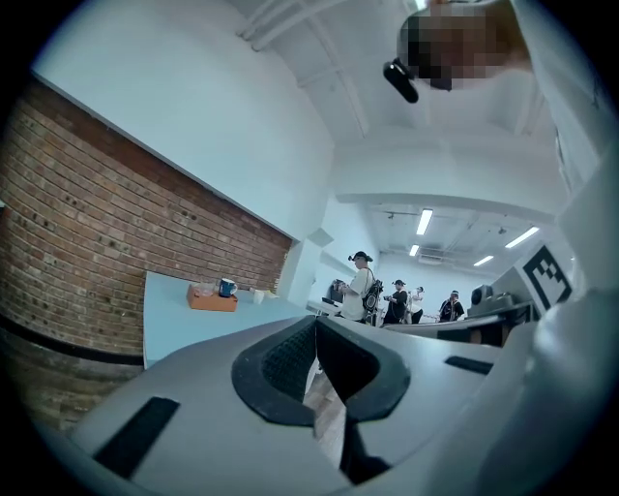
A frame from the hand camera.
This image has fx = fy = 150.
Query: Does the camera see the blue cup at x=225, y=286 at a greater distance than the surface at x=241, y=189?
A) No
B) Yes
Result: A
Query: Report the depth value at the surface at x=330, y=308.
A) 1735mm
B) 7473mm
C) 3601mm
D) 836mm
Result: A
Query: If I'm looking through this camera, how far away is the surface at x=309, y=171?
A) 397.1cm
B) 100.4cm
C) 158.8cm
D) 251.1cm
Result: C
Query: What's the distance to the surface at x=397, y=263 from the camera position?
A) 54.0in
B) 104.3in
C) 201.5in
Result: C
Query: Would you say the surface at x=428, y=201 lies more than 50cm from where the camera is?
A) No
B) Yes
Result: B
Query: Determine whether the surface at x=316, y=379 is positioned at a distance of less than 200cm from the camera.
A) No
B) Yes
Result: B
